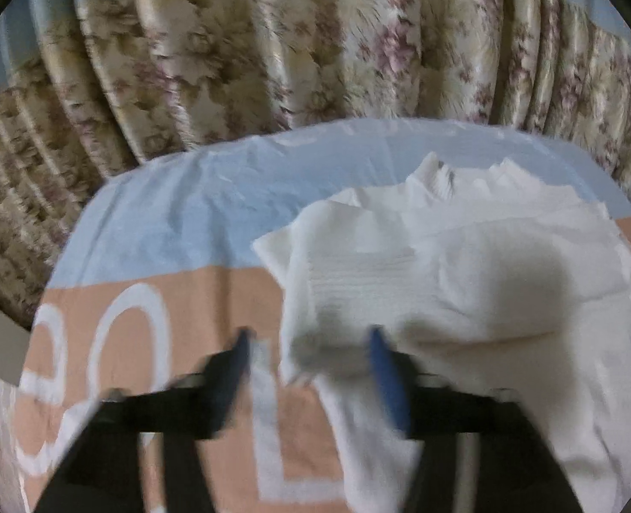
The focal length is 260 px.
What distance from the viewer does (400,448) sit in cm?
11.2

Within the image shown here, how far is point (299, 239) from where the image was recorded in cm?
18.7

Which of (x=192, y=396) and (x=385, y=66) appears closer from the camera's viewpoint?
(x=192, y=396)

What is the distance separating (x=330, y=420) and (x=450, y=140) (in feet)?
1.175

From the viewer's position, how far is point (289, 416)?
0.133m

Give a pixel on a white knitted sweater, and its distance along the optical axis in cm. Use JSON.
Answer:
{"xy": [457, 288], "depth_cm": 16.8}

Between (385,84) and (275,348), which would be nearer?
(275,348)

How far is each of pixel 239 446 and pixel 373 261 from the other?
15.1 cm

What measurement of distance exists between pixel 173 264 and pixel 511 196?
13.82 inches

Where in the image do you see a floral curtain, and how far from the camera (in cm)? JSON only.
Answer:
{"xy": [307, 56], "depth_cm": 41.8}

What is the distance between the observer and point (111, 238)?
0.245 meters

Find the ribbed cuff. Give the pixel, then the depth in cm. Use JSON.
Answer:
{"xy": [363, 279], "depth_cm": 16.9}

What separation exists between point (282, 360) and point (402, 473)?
9.5cm

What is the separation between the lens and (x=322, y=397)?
13.7 cm

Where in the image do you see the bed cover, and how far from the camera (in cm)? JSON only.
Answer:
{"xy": [157, 245], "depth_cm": 23.0}

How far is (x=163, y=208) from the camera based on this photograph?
264 millimetres

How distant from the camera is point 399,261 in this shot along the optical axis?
18.5 cm

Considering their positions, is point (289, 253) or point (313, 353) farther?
point (289, 253)

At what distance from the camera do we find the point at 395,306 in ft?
0.535

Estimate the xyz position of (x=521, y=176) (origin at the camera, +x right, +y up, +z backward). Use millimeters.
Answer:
(252, 98, -239)

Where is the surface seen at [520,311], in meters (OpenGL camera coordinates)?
(0.154, -0.040, -0.150)
